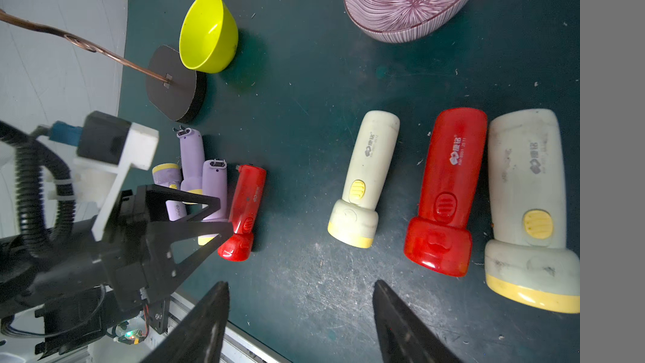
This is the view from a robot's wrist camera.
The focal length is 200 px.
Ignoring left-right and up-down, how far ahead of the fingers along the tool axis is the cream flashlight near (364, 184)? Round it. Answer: Around 10 centimetres
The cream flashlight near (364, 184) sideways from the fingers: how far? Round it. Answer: Right 6 centimetres
